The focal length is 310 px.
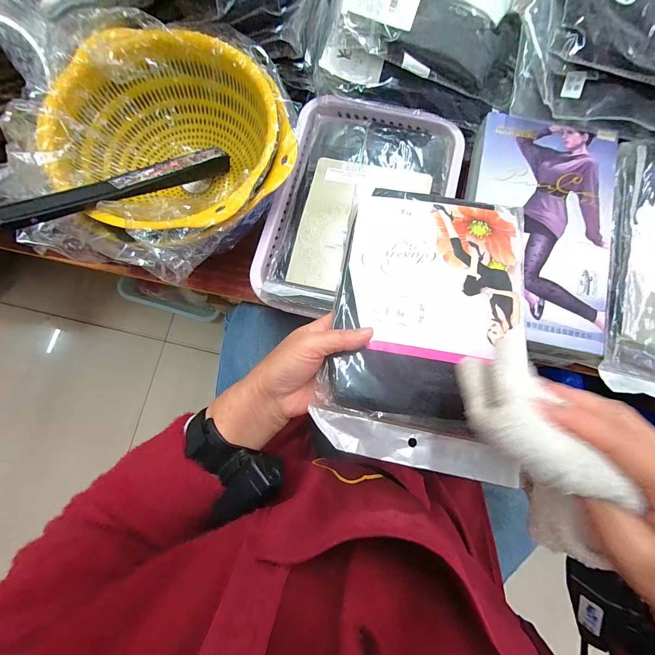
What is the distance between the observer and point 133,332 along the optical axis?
35.96 inches

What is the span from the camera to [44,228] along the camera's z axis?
33.0 cm

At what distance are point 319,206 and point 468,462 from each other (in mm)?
320

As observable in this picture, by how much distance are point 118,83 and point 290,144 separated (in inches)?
9.14

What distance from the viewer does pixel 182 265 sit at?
32.9 centimetres

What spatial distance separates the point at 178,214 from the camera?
0.311 m

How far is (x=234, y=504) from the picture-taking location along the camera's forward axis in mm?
255

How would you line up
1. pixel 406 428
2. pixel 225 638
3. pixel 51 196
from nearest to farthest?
pixel 225 638 → pixel 406 428 → pixel 51 196

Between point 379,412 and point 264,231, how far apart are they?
25.9 cm

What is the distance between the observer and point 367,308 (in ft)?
0.965

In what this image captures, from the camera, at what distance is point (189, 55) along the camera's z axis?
1.239 feet

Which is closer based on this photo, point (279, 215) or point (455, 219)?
point (455, 219)

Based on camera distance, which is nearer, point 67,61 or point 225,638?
point 225,638

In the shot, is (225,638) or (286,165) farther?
(286,165)

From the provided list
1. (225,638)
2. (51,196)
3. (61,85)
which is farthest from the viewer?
(61,85)

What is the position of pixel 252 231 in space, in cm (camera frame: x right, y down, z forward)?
(-10.0, -12.8, 40.9)

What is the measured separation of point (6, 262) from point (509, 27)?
129.2cm

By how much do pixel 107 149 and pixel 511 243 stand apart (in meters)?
0.503

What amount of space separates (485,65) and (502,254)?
10.46 inches

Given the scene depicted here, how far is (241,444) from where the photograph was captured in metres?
0.272

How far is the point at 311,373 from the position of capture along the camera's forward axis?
0.262 m

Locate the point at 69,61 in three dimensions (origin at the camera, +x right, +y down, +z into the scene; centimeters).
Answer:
(-28.9, -29.9, 34.4)

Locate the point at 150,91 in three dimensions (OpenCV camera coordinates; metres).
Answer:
(-0.235, -0.313, 0.407)
